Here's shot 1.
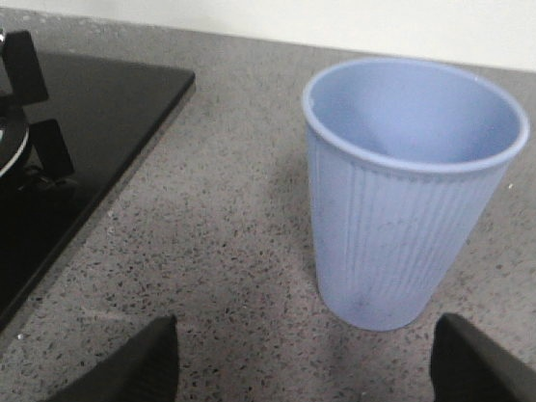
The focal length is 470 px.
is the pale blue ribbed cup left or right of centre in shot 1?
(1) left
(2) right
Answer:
2
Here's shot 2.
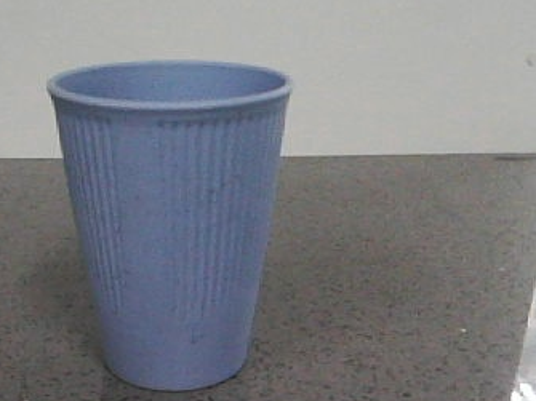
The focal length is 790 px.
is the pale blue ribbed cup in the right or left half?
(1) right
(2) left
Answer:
2
